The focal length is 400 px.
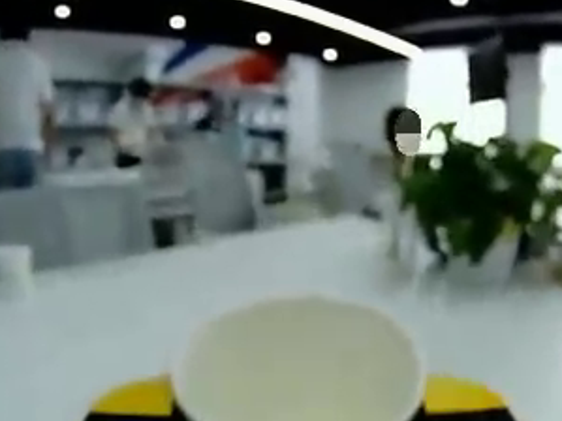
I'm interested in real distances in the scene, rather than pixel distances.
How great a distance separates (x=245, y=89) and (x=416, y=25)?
2.638 m

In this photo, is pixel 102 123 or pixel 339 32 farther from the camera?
pixel 339 32

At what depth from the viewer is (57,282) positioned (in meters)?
0.664

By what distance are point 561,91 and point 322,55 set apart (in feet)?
12.249

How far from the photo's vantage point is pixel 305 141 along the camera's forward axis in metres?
6.124

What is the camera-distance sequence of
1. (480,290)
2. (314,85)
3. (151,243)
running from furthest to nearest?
(314,85) > (151,243) > (480,290)

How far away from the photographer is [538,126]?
4300mm

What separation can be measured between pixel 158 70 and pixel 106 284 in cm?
485.9

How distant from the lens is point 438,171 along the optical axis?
2.171 feet

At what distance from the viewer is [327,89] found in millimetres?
6677

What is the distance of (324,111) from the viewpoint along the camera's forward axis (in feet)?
21.017

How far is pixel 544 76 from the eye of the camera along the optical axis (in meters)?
4.160

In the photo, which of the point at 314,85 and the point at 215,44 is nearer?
the point at 215,44

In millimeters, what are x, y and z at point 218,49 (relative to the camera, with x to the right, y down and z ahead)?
(-903, -2330, 5447)

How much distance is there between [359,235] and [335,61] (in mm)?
6008

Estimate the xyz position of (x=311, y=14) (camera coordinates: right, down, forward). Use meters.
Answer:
(0.335, -2.205, 4.115)

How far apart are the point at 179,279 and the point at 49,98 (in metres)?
1.849

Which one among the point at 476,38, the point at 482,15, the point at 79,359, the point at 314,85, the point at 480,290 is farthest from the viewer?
the point at 314,85

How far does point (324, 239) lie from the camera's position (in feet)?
3.399

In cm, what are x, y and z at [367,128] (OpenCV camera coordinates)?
(137.7, -130.0, 619.1)

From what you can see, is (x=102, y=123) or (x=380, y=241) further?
(x=102, y=123)

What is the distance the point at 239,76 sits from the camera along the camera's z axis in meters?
5.707

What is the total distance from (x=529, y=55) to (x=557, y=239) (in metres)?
5.008
